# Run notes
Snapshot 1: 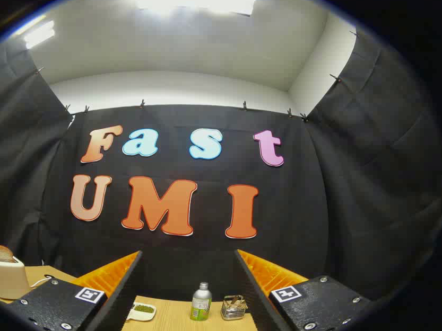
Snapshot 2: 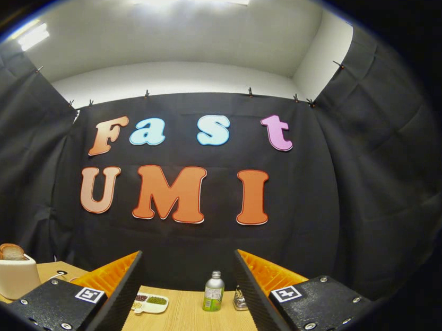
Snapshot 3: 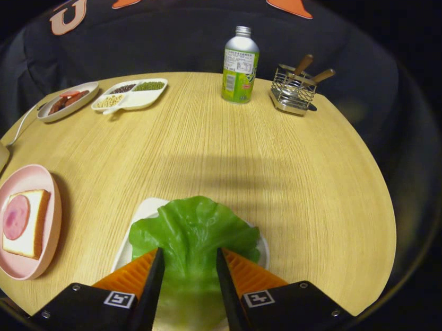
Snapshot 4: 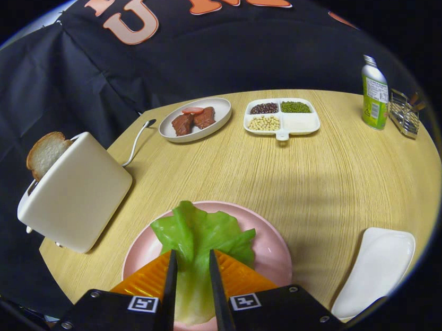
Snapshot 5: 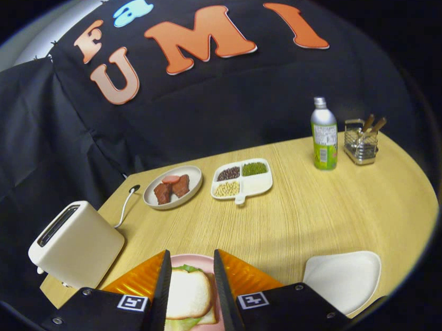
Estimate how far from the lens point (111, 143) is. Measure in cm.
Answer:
approximately 94.5 centimetres
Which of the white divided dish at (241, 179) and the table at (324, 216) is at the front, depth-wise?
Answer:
the table
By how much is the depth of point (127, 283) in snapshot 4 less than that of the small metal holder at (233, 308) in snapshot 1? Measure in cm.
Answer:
31.0 centimetres
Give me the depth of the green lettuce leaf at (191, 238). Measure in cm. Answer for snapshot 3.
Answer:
approximately 13.9 centimetres
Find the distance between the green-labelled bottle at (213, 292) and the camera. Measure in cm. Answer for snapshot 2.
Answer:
approximately 40.1 centimetres
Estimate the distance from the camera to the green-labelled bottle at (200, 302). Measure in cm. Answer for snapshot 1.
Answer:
approximately 37.1 centimetres
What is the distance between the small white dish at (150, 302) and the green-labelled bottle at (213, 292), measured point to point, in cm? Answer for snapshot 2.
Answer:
approximately 23.9 centimetres
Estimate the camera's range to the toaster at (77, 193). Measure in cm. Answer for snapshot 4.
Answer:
approximately 21.4 centimetres
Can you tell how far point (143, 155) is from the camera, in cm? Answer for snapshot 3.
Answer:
approximately 22.5 centimetres
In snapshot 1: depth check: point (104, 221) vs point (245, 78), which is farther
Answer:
point (245, 78)
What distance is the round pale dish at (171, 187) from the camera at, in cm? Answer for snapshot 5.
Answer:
approximately 51.8 centimetres
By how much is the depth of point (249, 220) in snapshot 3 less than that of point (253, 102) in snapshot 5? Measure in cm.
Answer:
42.9 centimetres
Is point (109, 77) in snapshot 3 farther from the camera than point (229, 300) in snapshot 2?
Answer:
yes
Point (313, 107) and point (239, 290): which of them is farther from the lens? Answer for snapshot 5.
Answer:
point (313, 107)
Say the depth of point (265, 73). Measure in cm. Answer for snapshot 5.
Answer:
approximately 52.6 centimetres
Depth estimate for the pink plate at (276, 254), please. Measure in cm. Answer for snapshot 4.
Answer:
approximately 15.3 centimetres
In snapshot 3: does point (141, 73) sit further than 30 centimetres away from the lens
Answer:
yes
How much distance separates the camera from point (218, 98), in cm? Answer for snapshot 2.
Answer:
approximately 123.3 centimetres
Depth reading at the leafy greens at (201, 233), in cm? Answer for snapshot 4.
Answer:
approximately 15.4 centimetres
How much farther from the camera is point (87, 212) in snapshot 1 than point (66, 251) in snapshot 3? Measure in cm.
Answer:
63.5 centimetres
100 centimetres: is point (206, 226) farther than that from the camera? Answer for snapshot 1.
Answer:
no
